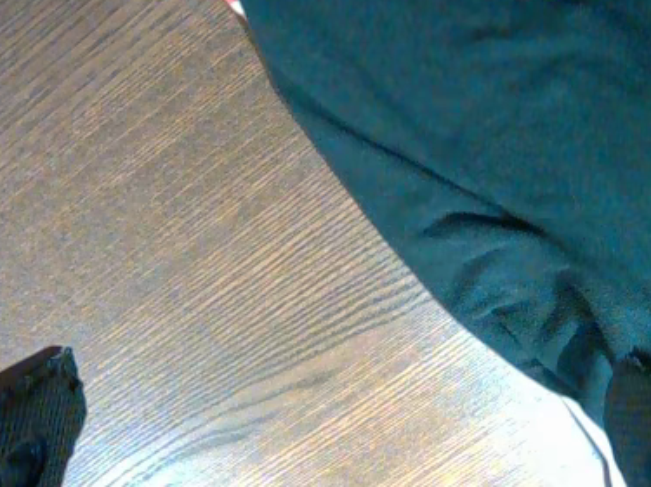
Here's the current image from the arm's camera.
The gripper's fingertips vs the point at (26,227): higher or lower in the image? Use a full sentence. The gripper's fingertips are lower in the image.
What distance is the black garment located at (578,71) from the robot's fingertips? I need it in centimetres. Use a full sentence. The gap between the jaw tips and the black garment located at (578,71) is about 19.9 cm.
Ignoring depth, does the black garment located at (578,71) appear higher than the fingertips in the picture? Yes.
